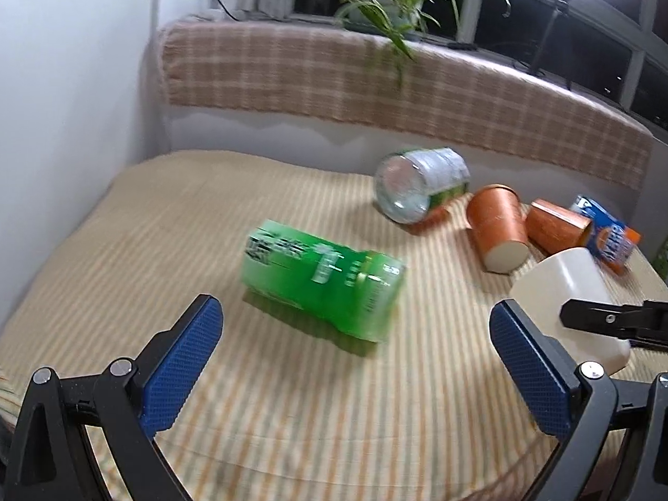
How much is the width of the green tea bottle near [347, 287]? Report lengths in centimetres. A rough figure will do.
Just about 5 centimetres.

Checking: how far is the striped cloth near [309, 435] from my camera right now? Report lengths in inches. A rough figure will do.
Its depth is about 7 inches.

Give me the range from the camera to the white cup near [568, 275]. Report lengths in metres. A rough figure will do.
Somewhere near 0.18 metres.

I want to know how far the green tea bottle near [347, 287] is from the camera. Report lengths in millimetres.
Around 209 millimetres.

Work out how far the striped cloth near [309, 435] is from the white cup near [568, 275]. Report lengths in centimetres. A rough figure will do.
20 centimetres or so.

